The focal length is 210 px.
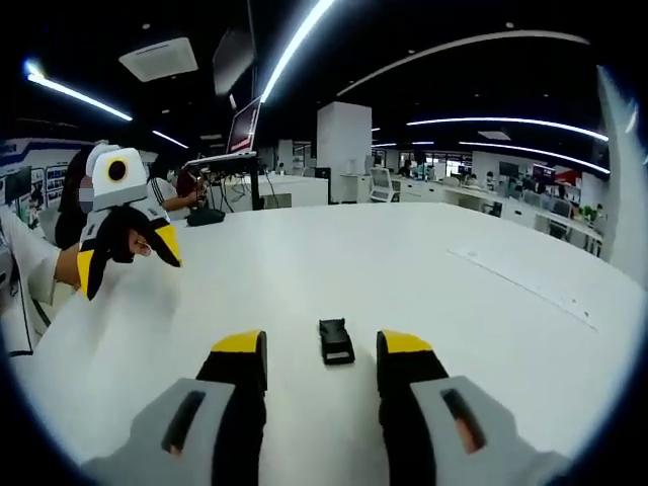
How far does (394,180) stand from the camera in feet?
10.542

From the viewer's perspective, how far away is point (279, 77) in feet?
10.260

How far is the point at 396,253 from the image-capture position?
0.294 meters

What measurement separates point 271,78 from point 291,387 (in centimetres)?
416.0

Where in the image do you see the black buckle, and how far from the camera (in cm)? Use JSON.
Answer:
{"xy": [335, 340], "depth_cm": 13.2}

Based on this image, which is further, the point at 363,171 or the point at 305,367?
the point at 363,171

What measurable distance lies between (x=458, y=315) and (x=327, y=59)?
386.5 centimetres

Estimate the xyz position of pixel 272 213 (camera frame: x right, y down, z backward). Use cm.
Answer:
(-13.6, -8.0, -56.6)

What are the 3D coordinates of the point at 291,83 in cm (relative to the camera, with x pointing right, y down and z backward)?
(-65.6, -326.2, -346.0)

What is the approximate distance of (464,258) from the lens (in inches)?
10.60

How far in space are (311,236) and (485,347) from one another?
12.04 inches

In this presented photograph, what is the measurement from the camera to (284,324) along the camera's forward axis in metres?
0.157

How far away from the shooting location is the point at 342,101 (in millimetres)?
4395

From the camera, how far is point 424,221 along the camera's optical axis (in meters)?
0.491

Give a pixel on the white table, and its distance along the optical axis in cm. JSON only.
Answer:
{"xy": [424, 273], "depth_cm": 23.3}

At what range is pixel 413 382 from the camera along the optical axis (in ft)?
0.203

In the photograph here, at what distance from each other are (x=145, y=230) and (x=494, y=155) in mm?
6112

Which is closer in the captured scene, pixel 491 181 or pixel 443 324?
pixel 443 324

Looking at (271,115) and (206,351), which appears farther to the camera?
(271,115)
